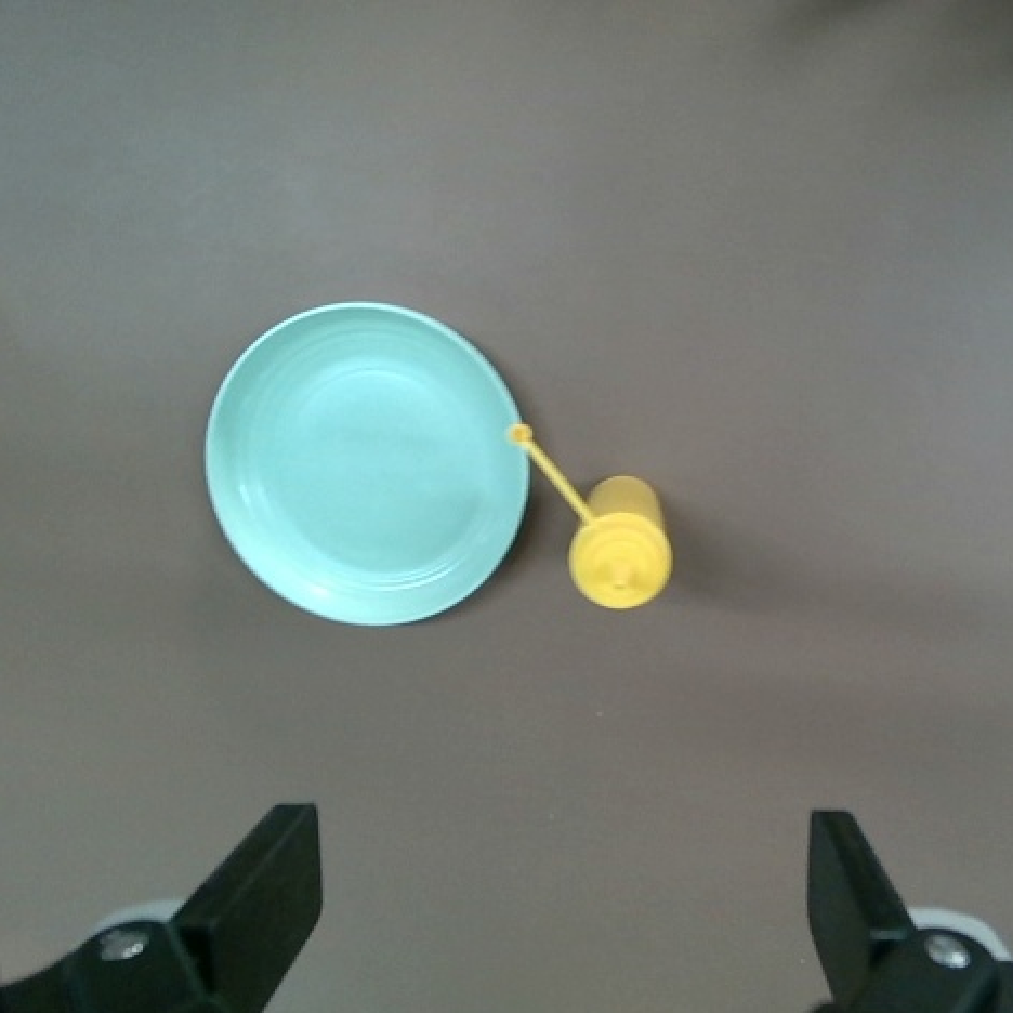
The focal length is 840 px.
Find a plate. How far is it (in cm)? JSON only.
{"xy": [369, 481], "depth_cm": 53.4}
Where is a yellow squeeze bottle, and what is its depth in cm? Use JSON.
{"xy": [617, 553], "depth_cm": 39.3}
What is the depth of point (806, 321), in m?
0.517
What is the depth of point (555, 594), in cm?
55.1
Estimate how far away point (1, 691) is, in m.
0.568
